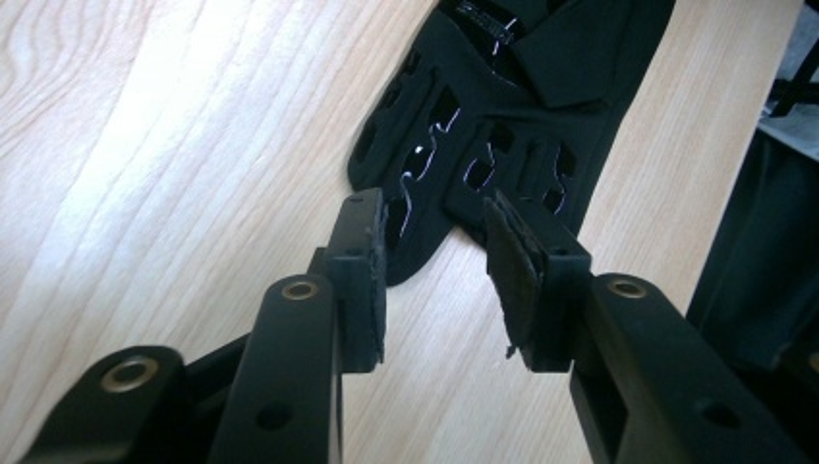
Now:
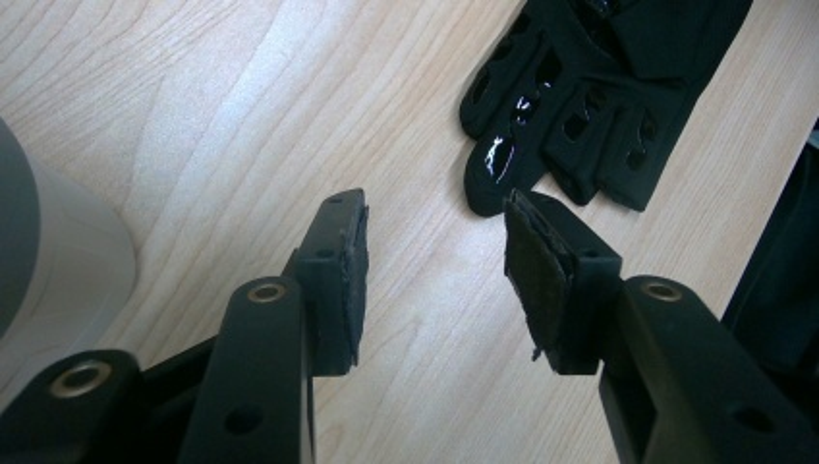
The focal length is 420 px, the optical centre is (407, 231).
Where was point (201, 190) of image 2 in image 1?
[46, 304]
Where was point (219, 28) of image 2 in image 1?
[54, 110]
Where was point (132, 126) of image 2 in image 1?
out of view
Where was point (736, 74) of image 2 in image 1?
[666, 83]
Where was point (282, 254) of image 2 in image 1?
hidden
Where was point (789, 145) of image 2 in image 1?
[729, 155]
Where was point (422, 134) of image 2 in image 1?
[307, 201]
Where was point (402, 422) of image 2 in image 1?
out of view
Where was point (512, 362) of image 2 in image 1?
[433, 446]
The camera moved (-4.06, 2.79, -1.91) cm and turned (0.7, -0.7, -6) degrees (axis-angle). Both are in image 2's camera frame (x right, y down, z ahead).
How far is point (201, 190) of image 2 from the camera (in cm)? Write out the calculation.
In image 1: (46, 304)
Lens distortion: small
Without the rotation = (46, 304) rotated by (-0.7, 0.7, 6) degrees = (48, 271)
Shift in x = 48 - 201 = -153 px
Pixels from centre = 48 - 407 = -359 px
Depth = (focal length * move right - pixels from centre * move ahead) / shift = (420 * (-4.06) - (-359) * (-1.91)) / (-153) = (-1705.2 - 685.69) / (-153) = -2390.89 / (-153) = 15.6 cm
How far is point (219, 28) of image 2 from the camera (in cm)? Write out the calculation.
In image 1: (54, 110)
Lens distortion: small
Without the rotation = (54, 110) rotated by (-0.7, 0.7, 6) degrees = (78, 81)
Shift in x = 78 - 219 = -141 px
Pixels from centre = 78 - 407 = -329 px
Depth = (focal length * move right - pixels from centre * move ahead) / shift = (420 * (-4.06) - (-329) * (-1.91)) / (-141) = (-1705.2 - 628.39) / (-141) = -2333.59 / (-141) = 16.6 cm
